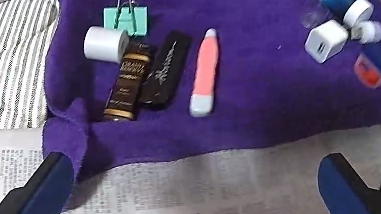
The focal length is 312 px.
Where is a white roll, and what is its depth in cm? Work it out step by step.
Position in the image: (103, 44)
Opposite edges: (103, 61), (108, 29)
Apparent size = sqrt((108 - 103)^2 + (61 - 29)^2) = 32 px
Real size ≈ 2.8 cm
Distance from the camera = focal length * real size / apparent size = 312 * 2.8 / 32 = 27.3 cm
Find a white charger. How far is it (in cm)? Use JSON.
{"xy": [326, 42], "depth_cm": 26.6}
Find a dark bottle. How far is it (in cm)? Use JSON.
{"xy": [128, 90], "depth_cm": 23.9}
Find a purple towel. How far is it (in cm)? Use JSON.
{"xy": [252, 92], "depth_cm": 25.4}
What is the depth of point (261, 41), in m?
0.293
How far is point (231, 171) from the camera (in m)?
0.215
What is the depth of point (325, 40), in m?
0.267
